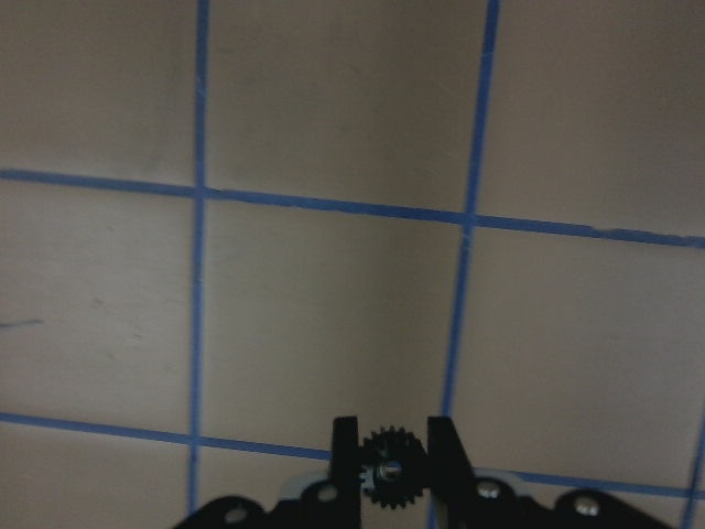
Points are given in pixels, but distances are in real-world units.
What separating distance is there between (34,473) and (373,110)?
0.49 meters

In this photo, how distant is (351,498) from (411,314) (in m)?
0.36

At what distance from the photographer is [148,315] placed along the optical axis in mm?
482

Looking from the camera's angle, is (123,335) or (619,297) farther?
(123,335)

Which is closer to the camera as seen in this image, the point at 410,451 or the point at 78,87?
the point at 410,451

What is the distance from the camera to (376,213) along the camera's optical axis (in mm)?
452

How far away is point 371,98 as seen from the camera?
1.423 feet

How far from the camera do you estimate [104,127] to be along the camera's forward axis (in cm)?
44.9

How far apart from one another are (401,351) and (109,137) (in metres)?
0.32

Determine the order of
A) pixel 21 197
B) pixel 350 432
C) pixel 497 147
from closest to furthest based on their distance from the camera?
1. pixel 350 432
2. pixel 497 147
3. pixel 21 197

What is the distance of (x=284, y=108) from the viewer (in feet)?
1.44

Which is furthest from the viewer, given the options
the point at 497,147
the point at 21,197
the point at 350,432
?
the point at 21,197

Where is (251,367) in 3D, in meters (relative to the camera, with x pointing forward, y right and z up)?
(0.487, -0.098, -0.098)

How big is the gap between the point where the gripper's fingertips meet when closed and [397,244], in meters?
0.31

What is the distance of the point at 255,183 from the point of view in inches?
17.82

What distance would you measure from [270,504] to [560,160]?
426 mm

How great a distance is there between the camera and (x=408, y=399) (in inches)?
19.10

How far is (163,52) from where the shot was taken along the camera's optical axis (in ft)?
1.43

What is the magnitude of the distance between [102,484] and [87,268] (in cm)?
22.4

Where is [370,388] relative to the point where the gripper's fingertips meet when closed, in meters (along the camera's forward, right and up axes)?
(0.325, 0.003, -0.060)

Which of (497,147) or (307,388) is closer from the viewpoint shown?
(497,147)

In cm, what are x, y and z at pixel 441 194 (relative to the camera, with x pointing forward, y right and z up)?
(44.6, 7.5, 6.1)

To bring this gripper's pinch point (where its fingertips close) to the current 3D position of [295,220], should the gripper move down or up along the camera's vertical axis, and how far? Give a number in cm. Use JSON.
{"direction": "up", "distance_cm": 9.7}

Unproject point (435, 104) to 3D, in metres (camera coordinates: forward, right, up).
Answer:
(0.432, 0.068, 0.135)

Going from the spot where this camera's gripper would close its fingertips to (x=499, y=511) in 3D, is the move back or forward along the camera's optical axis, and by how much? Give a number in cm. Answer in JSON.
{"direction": "back", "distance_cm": 5.5}

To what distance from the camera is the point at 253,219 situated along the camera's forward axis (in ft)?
1.50

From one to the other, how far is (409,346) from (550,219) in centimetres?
16.8
